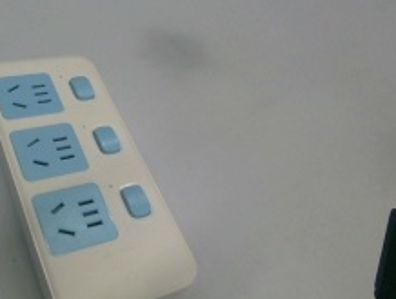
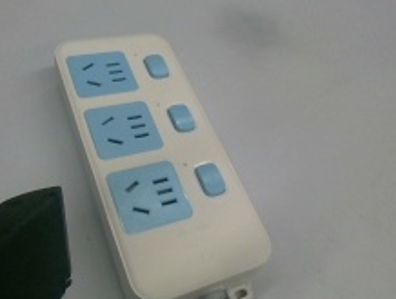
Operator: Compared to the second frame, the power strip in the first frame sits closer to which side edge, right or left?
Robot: Left.
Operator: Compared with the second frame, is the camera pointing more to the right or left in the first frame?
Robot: Right.
